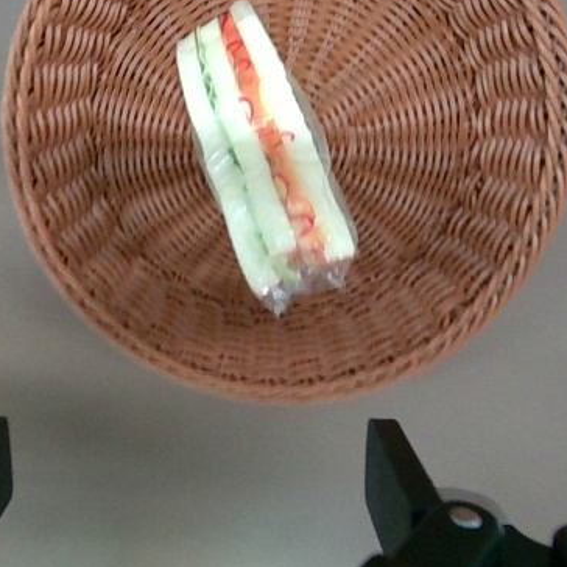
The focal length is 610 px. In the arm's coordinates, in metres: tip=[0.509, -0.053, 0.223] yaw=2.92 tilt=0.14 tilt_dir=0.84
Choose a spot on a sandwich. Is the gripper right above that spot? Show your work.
Sandwich: at (260, 156)
Spot straight below the gripper: (240, 217)
Gap right in the image ≈ 0.015 m
Gap up in the image ≈ 0.054 m
Image right, in the arm's axes = (cos(yaw), sin(yaw)) = (cos(2.92), sin(2.92)) = (-0.976, 0.220)
Image up, in the arm's axes = (-sin(yaw), cos(yaw)) = (-0.220, -0.976)
Move = gap right × image right + gap up × image up = 0.015 × (-0.976, 0.220) + 0.054 × (-0.220, -0.976) = (-0.027, -0.049) m
Target = tip + move = (0.509, -0.053) + (-0.027, -0.049) = (0.482, -0.102) m
Distance to move = √((-0.027)² + (-0.049)²) = 0.056 m
Lined up (within 0.02 m)? 0.056 ≥ 0.02, so no
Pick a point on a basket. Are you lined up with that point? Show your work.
Basket: at (452, 133)
Spot straight below the gripper: (240, 217)
Gap right in the image ≈ 0.121 m
Gap up in the image ≈ 0.053 m
Image right, in the arm's axes = (cos(yaw), sin(yaw)) = (cos(2.92), sin(2.92)) = (-0.976, 0.220)
Image up, in the arm's axes = (-sin(yaw), cos(yaw)) = (-0.220, -0.976)
Move = gap right × image right + gap up × image up = 0.121 × (-0.976, 0.220) + 0.053 × (-0.220, -0.976) = (-0.130, -0.025) m
Target = tip + move = (0.509, -0.053) + (-0.130, -0.025) = (0.379, -0.078) m
Distance to move = √((-0.130)² + (-0.025)²) = 0.132 m
Lined up (within 0.02 m)? 0.132 ≥ 0.02, so no
